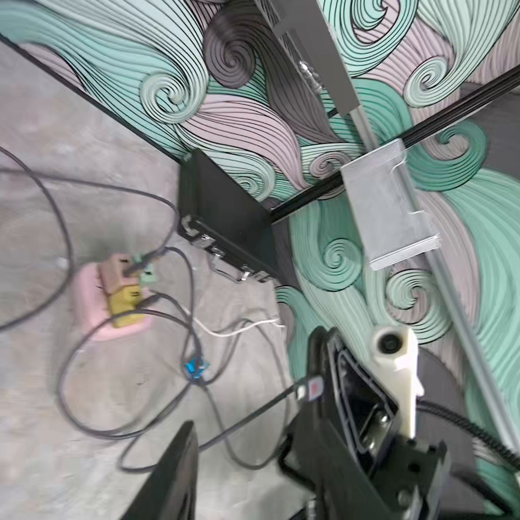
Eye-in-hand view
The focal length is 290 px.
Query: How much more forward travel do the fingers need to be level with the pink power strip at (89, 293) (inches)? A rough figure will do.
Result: Approximately 10 inches.
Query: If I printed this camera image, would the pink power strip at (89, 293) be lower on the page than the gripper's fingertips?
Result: No.
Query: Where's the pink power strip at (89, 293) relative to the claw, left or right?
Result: Left.
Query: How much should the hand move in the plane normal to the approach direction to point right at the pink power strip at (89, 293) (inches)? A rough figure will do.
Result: Left: 8 inches and down: 4 inches.
